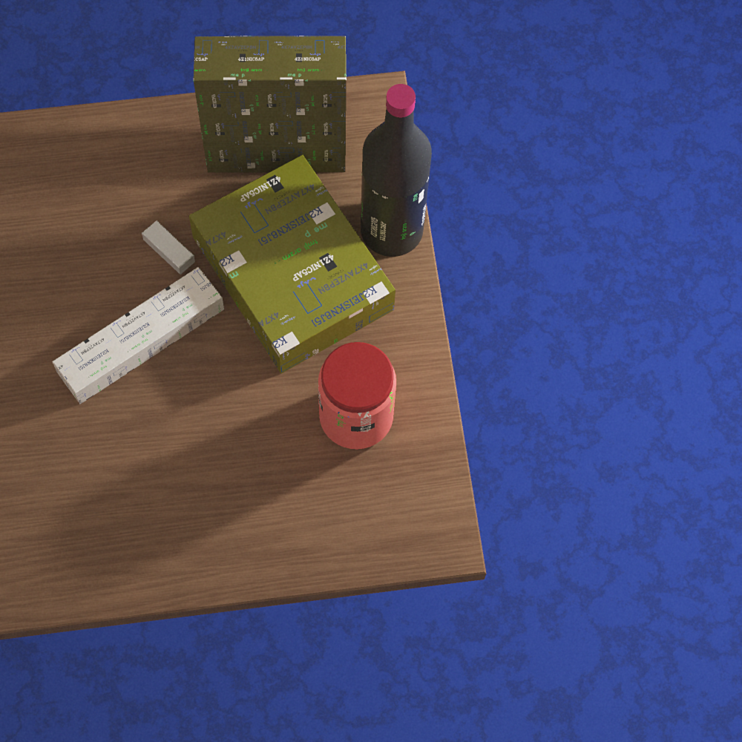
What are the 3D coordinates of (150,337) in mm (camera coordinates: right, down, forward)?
(-252, -39, 1846)

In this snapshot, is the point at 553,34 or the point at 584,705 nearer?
the point at 584,705

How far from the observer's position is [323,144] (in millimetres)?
1907

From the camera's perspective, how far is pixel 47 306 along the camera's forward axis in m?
1.898

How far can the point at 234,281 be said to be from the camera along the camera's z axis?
184.9cm

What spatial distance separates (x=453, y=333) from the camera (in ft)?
9.260

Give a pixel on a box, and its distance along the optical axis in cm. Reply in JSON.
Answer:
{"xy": [271, 102], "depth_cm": 181.7}

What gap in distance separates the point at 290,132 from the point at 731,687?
126.4 centimetres

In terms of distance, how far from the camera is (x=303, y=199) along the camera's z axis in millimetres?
1890

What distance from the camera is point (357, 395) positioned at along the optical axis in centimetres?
172.7

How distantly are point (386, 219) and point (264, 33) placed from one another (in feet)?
4.284

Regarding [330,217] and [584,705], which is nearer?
[330,217]

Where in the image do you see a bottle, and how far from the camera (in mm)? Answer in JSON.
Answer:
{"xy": [395, 178], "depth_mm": 1754}

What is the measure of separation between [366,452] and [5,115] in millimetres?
624

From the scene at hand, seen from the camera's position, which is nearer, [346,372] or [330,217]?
[346,372]

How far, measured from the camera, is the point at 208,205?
1885mm

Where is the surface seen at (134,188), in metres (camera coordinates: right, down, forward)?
(-0.287, -0.222, 1.958)

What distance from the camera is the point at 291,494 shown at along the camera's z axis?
5.966ft

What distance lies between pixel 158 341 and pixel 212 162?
24.2 cm
